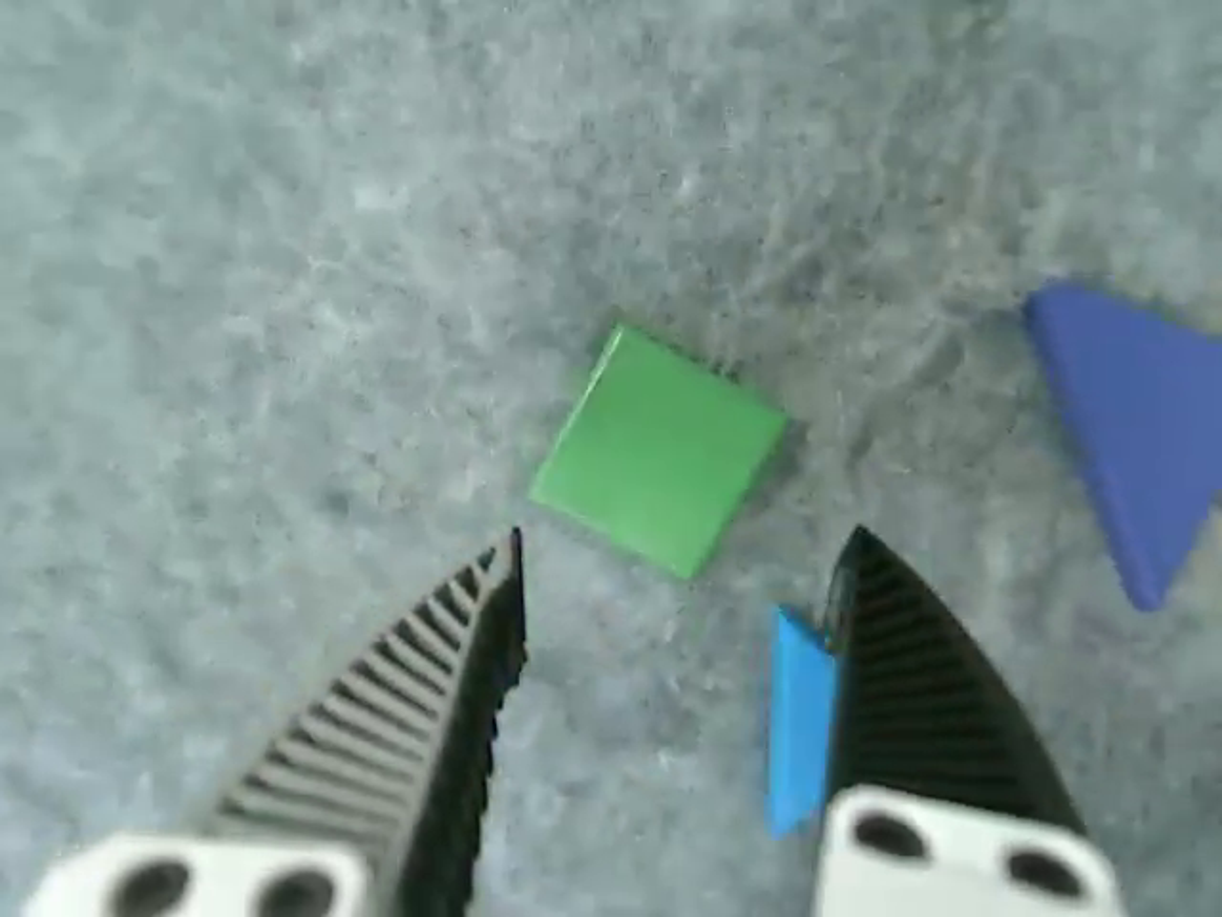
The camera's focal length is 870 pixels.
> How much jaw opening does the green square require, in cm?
approx. 3.1 cm
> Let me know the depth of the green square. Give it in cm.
approx. 14.0 cm
